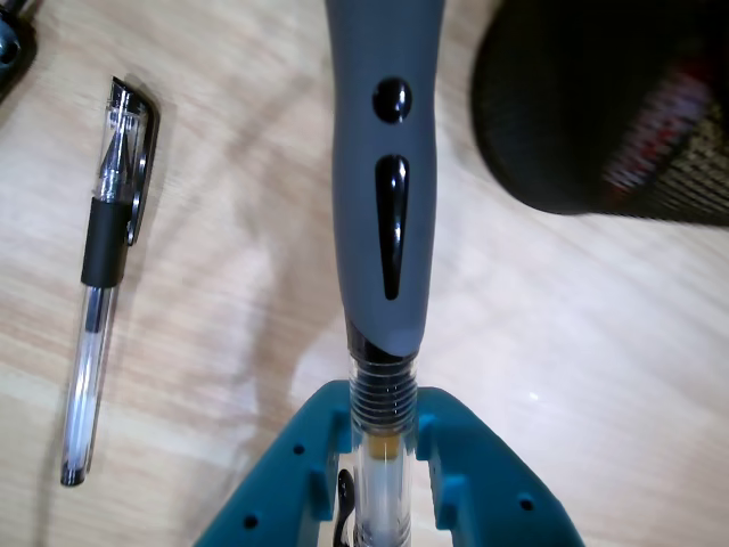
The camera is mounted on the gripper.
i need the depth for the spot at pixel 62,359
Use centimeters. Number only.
16.9
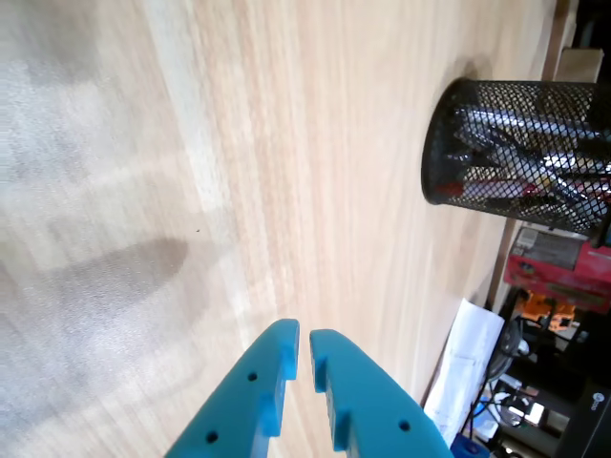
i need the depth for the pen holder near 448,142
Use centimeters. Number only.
26.8
